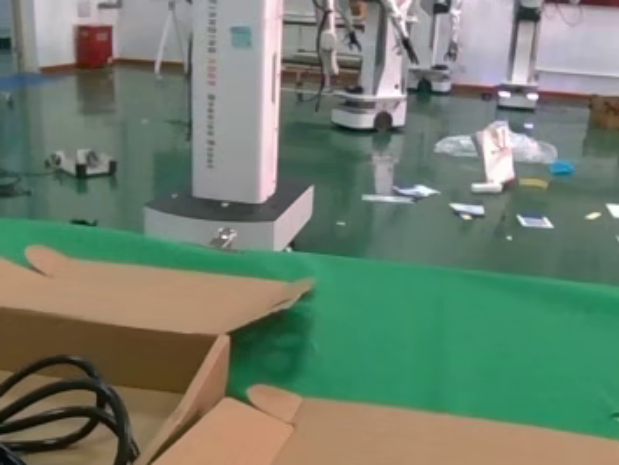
| distance camera to the surface at <200, 272> | 0.73 m |
| the surface at <49, 46> z-depth | 6.99 m |
| the surface at <313, 151> distance to camera | 4.98 m |
| the surface at <277, 246> camera distance | 2.57 m |
| depth to the surface at <263, 167> | 2.68 m |
| estimated depth of the surface at <18, 57> | 6.88 m |
